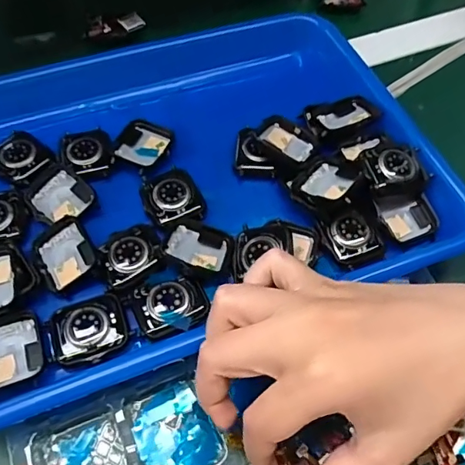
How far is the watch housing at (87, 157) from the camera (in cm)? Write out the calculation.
Edges: (59, 153), (114, 154)
Real size ≈ 3.9 cm
Size in pixels = √((114 − 59)² + (154 − 153)²) = 55 px
Focal length ≈ 460 px
Distance = focal length × real size / size in pixels = 460 × 3.9 / 55 = 32.6 cm
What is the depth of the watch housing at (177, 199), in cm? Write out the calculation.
Edges: (144, 210), (200, 191)
Real size ≈ 3.9 cm
Size in pixels = √((200 − 144)² + (210 − 191)²) = 59 px
Distance = focal length × real size / size in pixels = 460 × 3.9 / 59 = 30.4 cm
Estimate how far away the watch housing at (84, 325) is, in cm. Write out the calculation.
Edges: (51, 344), (126, 319)
Real size ≈ 4.5 cm
Size in pixels = √((126 − 51)² + (344 − 319)²) = 79 px
Distance = focal length × real size / size in pixels = 460 × 4.5 / 79 = 26.2 cm
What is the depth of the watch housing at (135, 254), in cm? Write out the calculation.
Edges: (101, 262), (160, 242)
Real size ≈ 3.9 cm
Size in pixels = √((160 − 101)² + (262 − 242)²) = 62 px
Distance = focal length × real size / size in pixels = 460 × 3.9 / 62 = 28.9 cm
